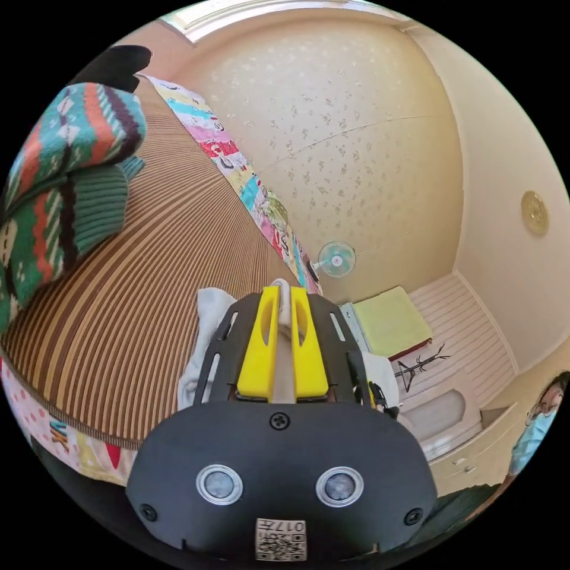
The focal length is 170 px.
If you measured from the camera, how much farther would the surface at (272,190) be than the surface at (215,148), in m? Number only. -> 0.81
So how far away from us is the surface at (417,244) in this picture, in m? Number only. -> 2.09
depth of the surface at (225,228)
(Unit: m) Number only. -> 0.56
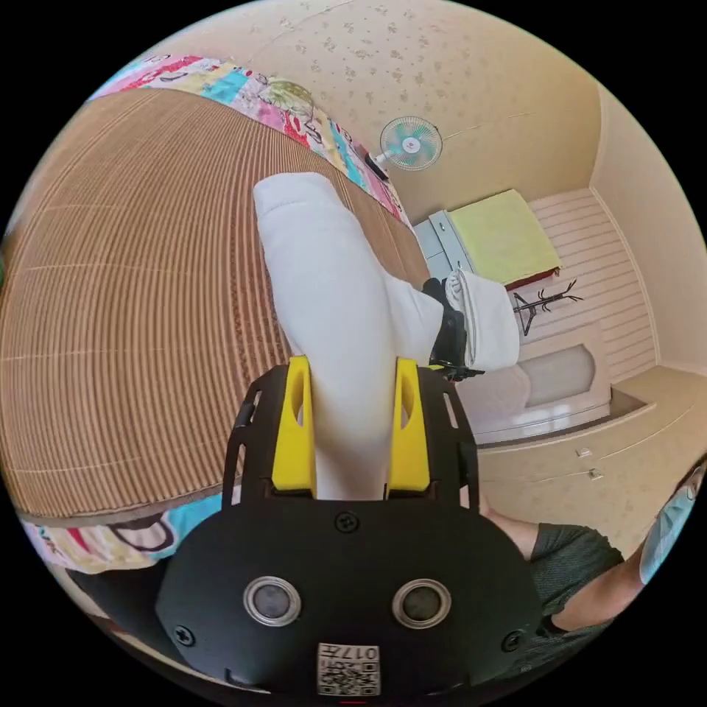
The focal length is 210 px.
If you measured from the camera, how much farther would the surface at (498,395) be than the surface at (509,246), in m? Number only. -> 0.63
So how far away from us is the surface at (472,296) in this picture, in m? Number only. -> 0.71
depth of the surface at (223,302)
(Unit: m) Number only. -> 0.23
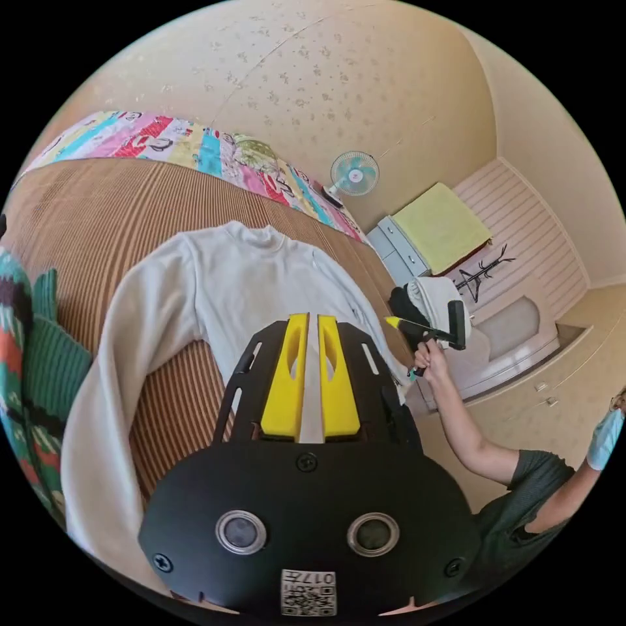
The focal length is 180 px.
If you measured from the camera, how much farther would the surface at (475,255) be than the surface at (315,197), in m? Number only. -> 0.77
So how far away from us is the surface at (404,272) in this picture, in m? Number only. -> 2.27
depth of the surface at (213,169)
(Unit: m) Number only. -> 0.56
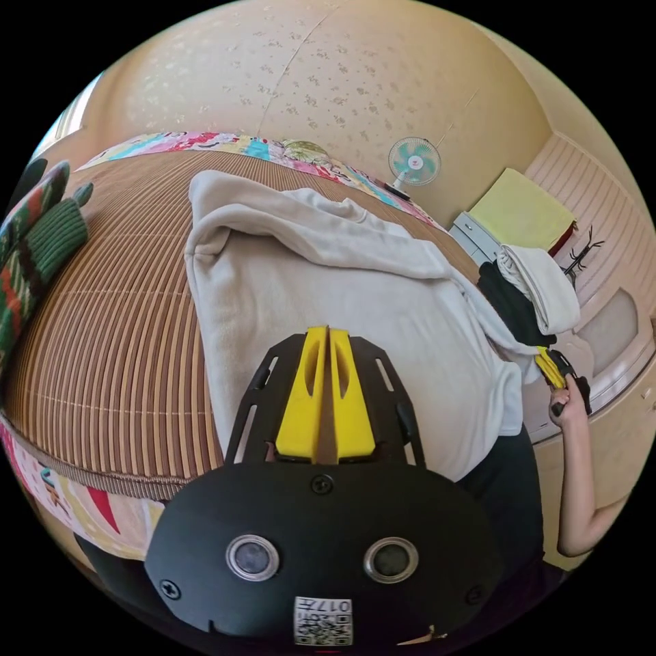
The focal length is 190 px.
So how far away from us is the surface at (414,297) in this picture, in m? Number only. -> 0.32
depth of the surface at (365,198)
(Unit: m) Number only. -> 0.71
